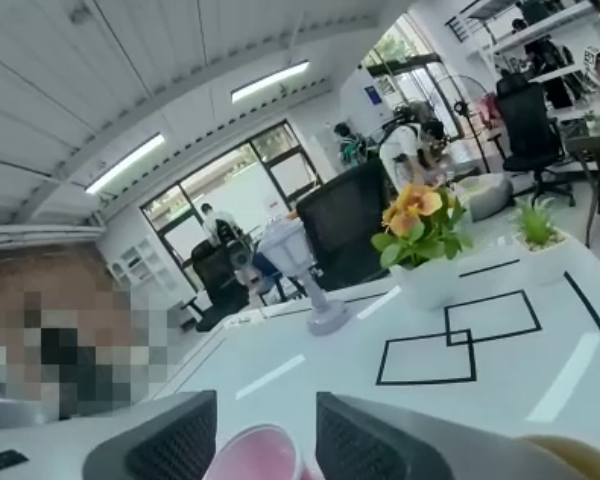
Does the camera see the spot at pixel x=275, y=316 at a greater distance than the spot at pixel x=131, y=254? Answer yes or no. no
How far off is the spot at pixel x=398, y=99 from whoever took this picture in m? 4.65 m
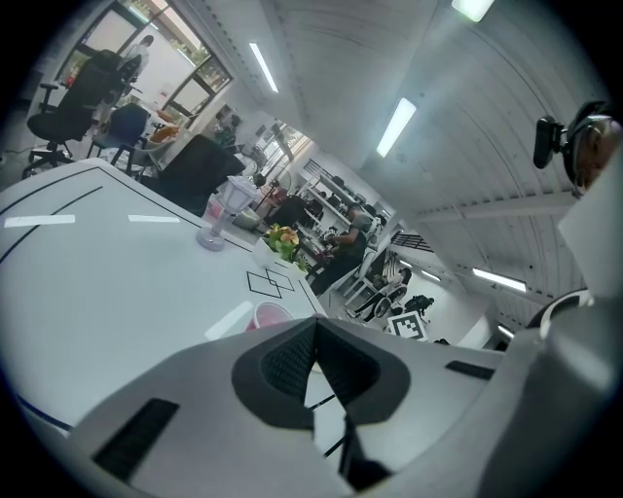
Does the camera see the spot at pixel x=291, y=147 at a greater distance than the pink cup near x=271, y=314? Answer yes or no. yes
How far off is the spot at pixel x=296, y=172 from whoever took this picture in m? 4.04 m
